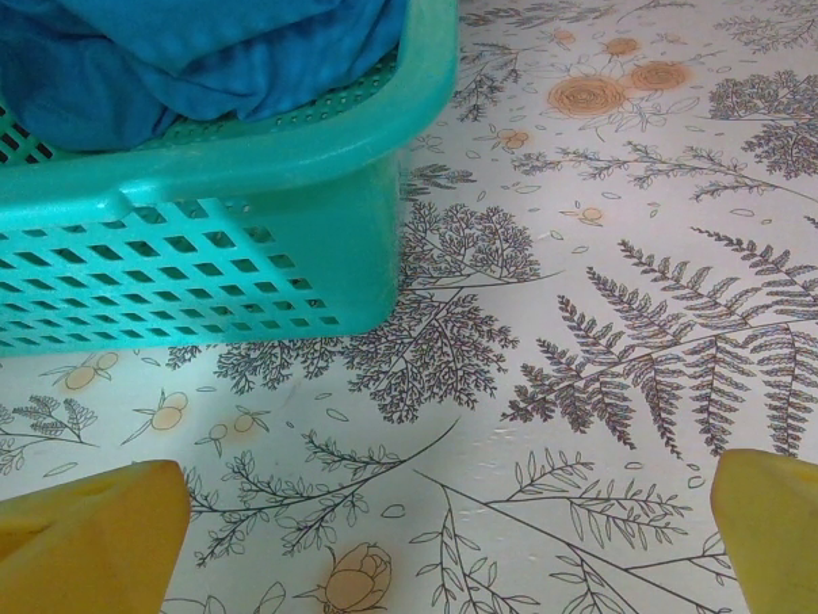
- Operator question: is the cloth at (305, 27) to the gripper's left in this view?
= Yes
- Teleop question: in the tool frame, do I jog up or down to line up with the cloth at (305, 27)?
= up
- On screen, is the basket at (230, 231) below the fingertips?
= No
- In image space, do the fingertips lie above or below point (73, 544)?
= Above
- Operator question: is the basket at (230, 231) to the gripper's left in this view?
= Yes
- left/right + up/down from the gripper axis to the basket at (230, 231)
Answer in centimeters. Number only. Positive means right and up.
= (-5.4, 2.8)
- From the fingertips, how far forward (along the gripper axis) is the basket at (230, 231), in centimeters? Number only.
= 5.5
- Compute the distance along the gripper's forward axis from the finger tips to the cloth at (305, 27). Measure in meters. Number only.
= 0.239
